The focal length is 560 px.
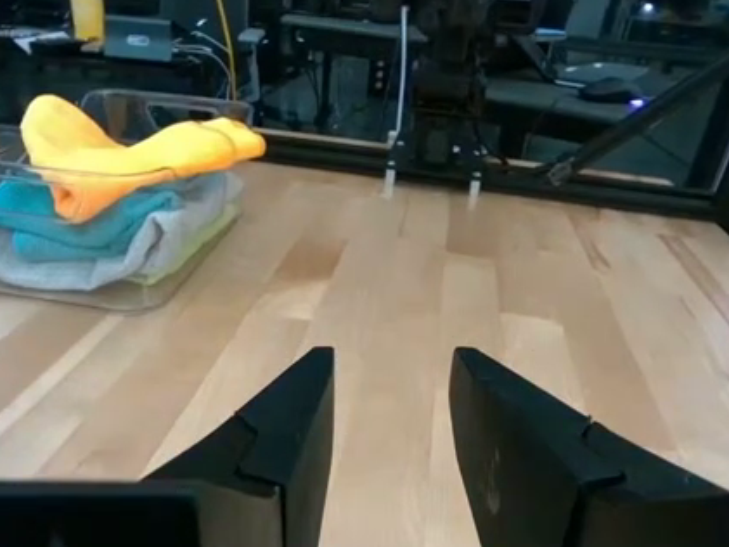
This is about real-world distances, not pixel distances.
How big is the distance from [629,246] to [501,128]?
0.469 m

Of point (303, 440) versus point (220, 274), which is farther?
point (220, 274)

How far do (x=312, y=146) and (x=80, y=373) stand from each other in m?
0.525

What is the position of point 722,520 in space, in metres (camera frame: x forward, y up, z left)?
(0.042, -0.018, -0.027)

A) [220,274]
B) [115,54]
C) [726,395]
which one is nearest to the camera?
[726,395]

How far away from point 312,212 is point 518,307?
0.831 feet

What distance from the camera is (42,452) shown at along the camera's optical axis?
279 mm

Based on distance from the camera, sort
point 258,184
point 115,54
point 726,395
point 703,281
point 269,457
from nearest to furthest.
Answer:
point 269,457 < point 726,395 < point 703,281 < point 258,184 < point 115,54

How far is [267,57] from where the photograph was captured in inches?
121.26

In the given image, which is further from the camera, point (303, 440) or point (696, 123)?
point (696, 123)

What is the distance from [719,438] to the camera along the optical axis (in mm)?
338

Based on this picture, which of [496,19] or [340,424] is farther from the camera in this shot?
[496,19]

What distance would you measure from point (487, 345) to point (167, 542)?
1.269 feet

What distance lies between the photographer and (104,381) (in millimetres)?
333

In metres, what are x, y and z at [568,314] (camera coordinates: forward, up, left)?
(0.456, -0.033, -0.164)

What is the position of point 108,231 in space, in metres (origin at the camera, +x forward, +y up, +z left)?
(0.395, 0.030, 0.184)

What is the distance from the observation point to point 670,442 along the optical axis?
33.0cm

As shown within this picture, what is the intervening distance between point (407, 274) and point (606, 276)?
19.1cm

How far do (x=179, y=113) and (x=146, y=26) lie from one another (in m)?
1.790

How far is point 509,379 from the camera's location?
8.9cm

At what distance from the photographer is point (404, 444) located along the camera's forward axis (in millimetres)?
310

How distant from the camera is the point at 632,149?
0.787 metres

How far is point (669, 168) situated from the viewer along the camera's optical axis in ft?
2.605
